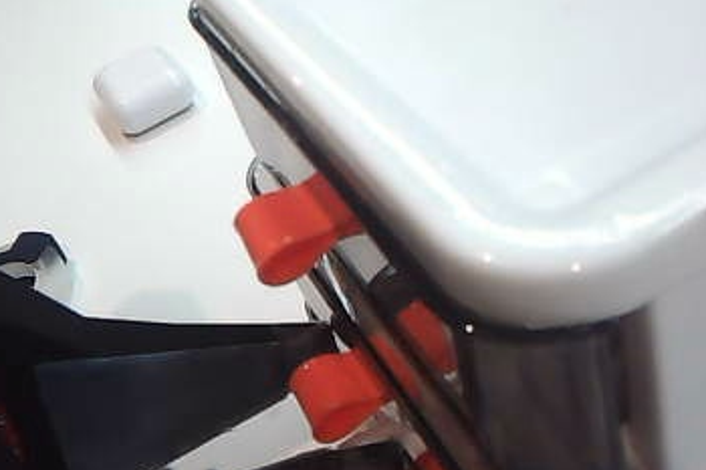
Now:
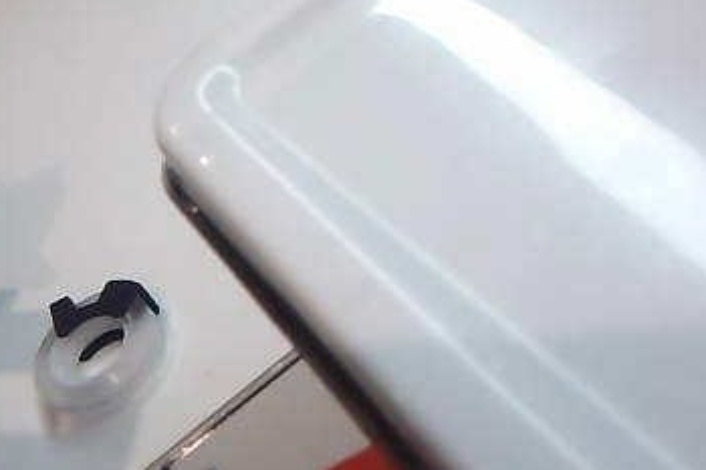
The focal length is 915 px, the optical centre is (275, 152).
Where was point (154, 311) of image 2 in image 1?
[63, 260]
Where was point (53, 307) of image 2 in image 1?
out of view
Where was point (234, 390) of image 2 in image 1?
hidden
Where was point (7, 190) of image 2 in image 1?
out of view
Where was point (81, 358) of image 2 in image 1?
out of view
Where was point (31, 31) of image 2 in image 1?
out of view
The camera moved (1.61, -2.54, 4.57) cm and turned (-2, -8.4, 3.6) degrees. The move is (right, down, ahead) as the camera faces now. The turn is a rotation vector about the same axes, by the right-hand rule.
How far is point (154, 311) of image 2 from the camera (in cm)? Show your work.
Match in image 1: (63, 260)
Lens distortion: small
Corrected for the turn = (63, 260) rotated by (2, 8.4, -3.6) degrees = (207, 234)
Shift in y = 234 - 311 = -77 px
Pixels from centre = 234 - 152 = 82 px
Depth = (focal length * move down - pixels from centre * move ahead) / shift = (915 * (-2.54) - 82 * 4.57) / (-77) = (-2324.1 - 374.74) / (-77) = -2698.84 / (-77) = 35.0 cm
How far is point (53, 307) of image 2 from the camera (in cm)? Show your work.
Match in image 1: out of view, so can't triangulate
Depth by eye: about 35.5 cm
